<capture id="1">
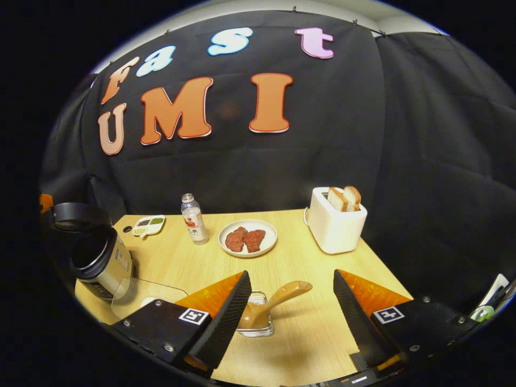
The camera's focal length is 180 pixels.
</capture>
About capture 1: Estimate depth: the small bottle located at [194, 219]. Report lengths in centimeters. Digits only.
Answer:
52.9
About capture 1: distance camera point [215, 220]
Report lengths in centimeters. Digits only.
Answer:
72.4
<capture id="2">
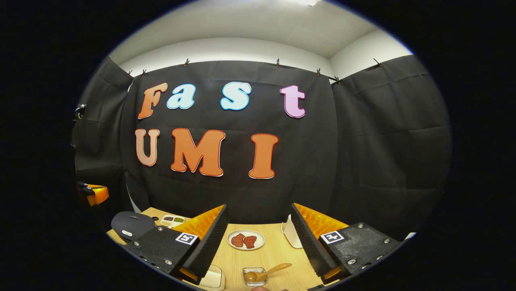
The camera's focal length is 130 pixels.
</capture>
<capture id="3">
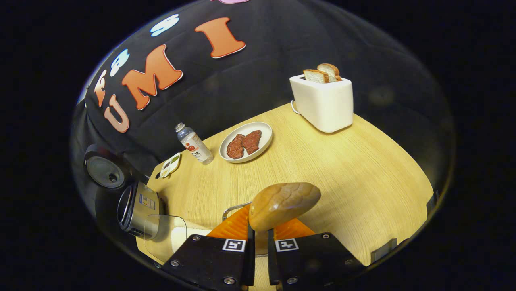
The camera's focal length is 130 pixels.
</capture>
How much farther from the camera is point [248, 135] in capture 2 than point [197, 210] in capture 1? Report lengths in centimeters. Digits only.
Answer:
24.7
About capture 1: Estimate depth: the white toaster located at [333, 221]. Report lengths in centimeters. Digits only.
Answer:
41.3
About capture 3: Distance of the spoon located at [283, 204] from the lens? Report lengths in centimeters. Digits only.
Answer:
7.2
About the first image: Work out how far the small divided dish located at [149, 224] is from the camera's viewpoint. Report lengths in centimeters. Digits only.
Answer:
67.6
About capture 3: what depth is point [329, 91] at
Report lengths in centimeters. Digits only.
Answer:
23.4
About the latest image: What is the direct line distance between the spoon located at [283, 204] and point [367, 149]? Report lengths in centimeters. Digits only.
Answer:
30.1
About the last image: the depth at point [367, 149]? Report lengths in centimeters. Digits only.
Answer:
23.5
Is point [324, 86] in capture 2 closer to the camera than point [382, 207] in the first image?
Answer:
nope
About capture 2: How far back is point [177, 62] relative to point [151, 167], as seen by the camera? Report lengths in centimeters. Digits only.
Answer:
22.6
